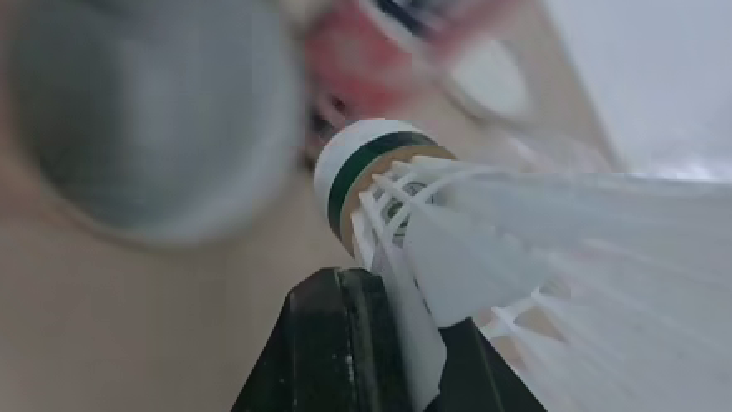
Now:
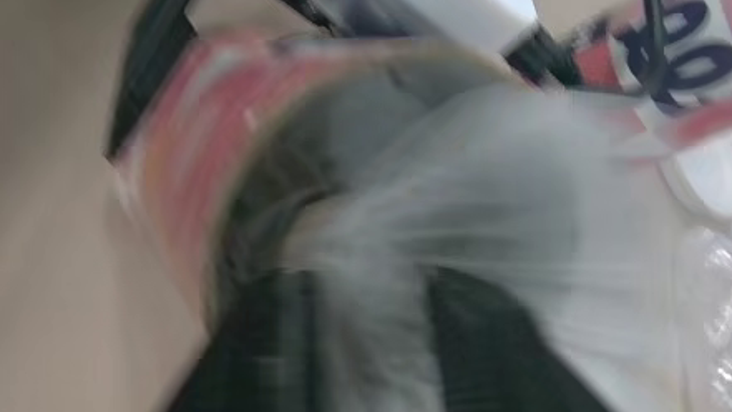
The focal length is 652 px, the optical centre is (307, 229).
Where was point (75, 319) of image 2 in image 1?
out of view
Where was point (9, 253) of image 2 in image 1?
out of view
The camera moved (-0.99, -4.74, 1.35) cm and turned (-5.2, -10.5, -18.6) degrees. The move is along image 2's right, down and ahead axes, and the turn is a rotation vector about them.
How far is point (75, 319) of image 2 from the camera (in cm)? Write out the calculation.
In image 1: out of view, so can't triangulate
Estimated depth ≈ 21.3 cm
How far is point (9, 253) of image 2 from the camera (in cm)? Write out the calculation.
In image 1: out of view, so can't triangulate
Estimated depth ≈ 20.5 cm
